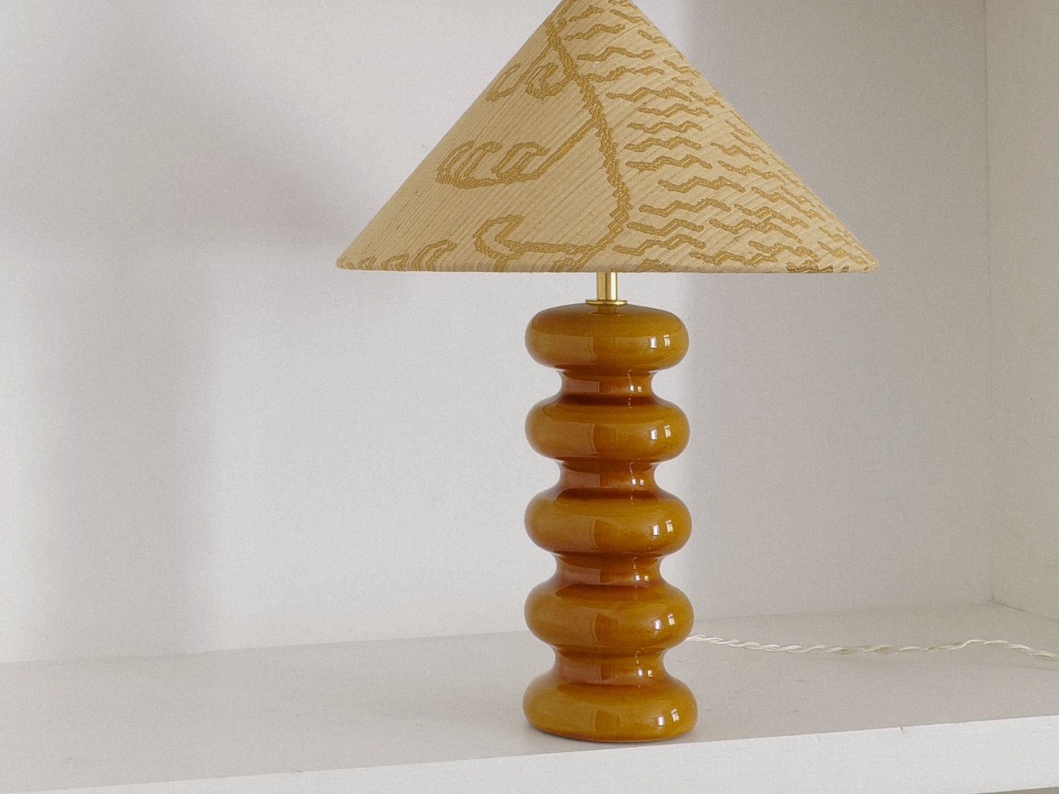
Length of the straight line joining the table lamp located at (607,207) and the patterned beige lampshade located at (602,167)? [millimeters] Just about 25 mm.
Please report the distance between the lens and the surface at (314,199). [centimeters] Close to 154.1 cm.
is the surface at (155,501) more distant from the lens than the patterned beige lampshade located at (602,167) Yes.
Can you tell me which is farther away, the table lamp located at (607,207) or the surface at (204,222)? The surface at (204,222), by depth.
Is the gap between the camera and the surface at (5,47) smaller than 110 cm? No.
